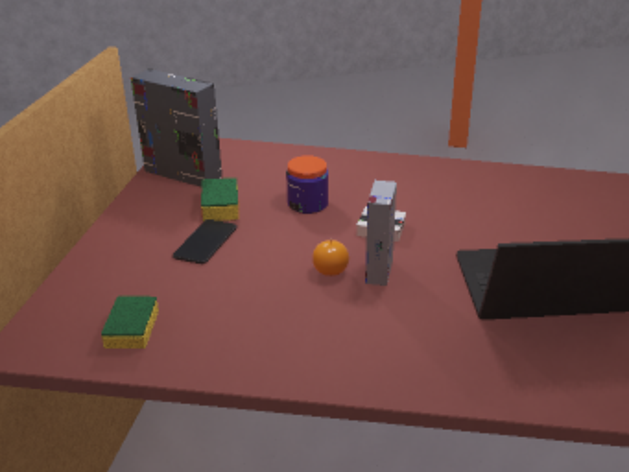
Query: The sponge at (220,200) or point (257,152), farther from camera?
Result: Point (257,152), by depth.
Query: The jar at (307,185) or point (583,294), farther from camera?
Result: The jar at (307,185), by depth.
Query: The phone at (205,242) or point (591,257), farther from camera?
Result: The phone at (205,242), by depth.
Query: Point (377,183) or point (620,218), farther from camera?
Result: Point (620,218), by depth.
